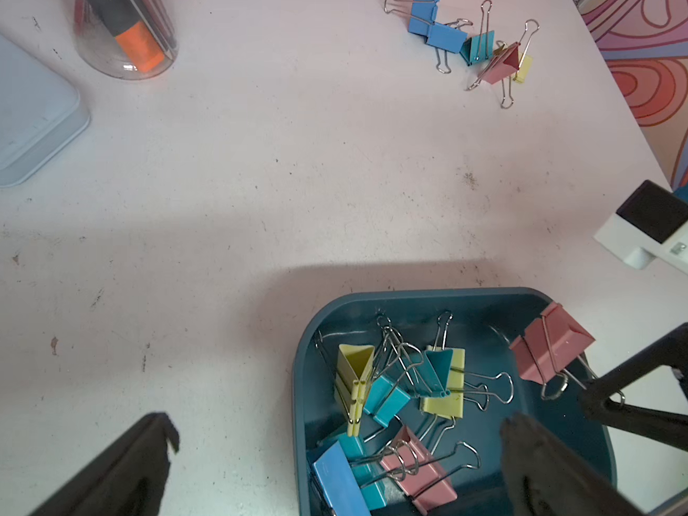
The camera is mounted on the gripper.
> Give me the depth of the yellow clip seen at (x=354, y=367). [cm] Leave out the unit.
24.3
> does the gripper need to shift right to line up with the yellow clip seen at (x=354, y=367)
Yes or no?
yes
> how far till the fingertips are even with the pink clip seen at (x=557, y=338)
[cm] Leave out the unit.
13.9
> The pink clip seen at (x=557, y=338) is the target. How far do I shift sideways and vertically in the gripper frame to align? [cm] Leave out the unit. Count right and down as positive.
16.7, 9.4
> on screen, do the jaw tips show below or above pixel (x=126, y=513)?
above
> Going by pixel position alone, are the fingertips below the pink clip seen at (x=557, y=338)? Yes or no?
yes
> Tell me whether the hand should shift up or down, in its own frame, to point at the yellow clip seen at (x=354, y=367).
down
